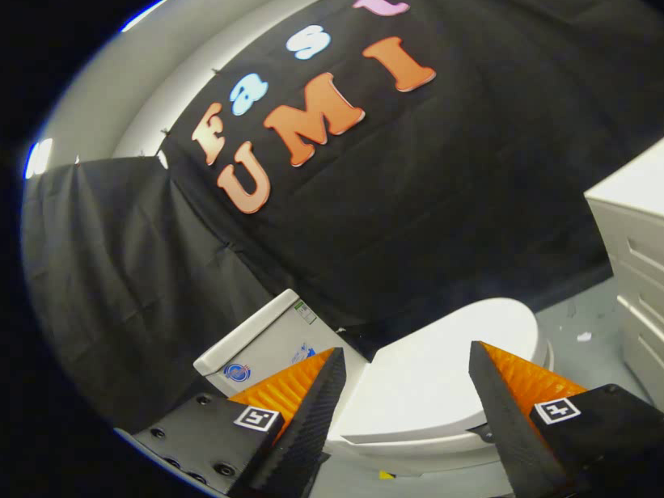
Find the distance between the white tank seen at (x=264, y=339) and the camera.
About 55.9 cm from the camera.
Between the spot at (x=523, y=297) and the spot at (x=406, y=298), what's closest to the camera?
Should be the spot at (x=523, y=297).
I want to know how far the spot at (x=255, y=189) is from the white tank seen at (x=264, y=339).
~97.1 cm
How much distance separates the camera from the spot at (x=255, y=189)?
It's about 130.6 cm away.
